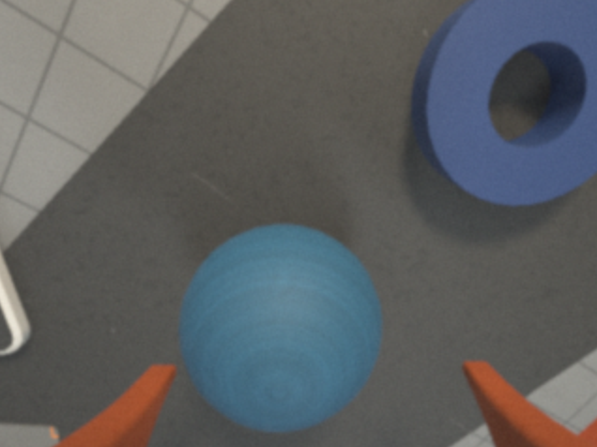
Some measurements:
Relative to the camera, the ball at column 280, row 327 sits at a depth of 9.7 centimetres.
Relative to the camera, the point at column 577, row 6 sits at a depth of 11.3 centimetres.
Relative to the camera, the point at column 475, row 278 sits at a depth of 16.1 centimetres.
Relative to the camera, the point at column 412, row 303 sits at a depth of 16.5 centimetres.
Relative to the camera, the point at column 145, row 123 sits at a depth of 14.3 centimetres.
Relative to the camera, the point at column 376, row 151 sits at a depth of 14.5 centimetres.
